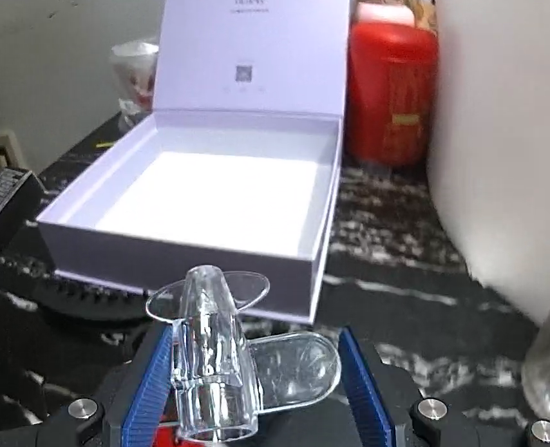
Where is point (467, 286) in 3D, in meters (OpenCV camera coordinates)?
(0.154, 0.050, 0.287)

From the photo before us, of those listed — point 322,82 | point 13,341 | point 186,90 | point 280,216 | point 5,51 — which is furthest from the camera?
point 5,51

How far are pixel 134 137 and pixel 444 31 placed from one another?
33.8 centimetres

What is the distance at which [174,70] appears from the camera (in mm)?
430

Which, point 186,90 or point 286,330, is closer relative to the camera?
point 286,330

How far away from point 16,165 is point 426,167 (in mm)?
976

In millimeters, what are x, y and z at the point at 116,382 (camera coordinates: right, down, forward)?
(-37, 37, 82)

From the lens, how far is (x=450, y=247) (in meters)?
0.326

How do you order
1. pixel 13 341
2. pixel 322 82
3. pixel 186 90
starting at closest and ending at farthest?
pixel 13 341 → pixel 322 82 → pixel 186 90

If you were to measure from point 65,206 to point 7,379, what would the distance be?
15.4cm

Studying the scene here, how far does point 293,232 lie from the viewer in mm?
345

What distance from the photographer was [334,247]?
1.087ft

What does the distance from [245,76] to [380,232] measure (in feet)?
0.730

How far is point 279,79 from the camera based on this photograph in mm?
408

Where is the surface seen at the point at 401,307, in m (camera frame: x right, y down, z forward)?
(0.093, 0.061, 0.275)

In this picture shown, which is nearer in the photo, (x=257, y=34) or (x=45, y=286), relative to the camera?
(x=45, y=286)

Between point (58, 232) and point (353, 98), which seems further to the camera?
point (353, 98)

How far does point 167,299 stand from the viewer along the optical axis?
0.467 feet

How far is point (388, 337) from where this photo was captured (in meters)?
0.255

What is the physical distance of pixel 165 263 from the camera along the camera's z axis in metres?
0.265

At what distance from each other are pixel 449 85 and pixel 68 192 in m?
0.354

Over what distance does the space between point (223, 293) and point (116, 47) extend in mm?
447

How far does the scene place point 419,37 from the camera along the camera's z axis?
1.149 feet
